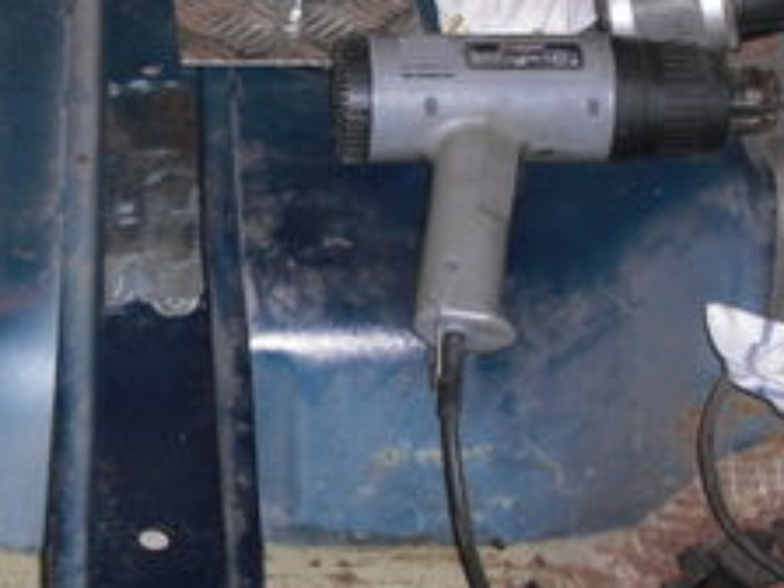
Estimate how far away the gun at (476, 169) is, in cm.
122.4
